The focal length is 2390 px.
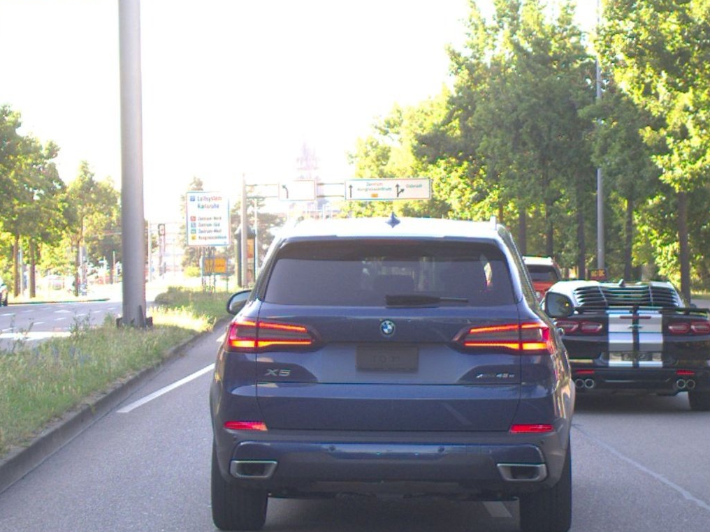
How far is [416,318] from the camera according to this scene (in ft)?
38.8

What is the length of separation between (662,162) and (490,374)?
42.7 m

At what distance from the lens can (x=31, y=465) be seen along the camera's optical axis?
15.9 m

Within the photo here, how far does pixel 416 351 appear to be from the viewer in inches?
467

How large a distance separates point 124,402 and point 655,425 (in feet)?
16.8

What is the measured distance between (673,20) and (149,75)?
930 centimetres

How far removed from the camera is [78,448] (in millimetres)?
18763

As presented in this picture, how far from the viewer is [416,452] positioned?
11802 mm

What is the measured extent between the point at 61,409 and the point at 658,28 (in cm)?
2454

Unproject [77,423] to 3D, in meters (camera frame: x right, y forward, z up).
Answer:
(-2.25, 19.34, -1.26)

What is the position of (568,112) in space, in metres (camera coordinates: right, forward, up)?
(6.34, 71.24, 4.54)

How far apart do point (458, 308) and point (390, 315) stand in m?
0.35

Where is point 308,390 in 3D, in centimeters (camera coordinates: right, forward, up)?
(-23, 1190, -62)

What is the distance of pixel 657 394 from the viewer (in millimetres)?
23388

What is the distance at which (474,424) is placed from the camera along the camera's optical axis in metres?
11.8

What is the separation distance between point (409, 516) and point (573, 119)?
5957cm

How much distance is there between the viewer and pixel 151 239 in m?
41.0

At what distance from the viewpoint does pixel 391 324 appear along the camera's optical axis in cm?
1178
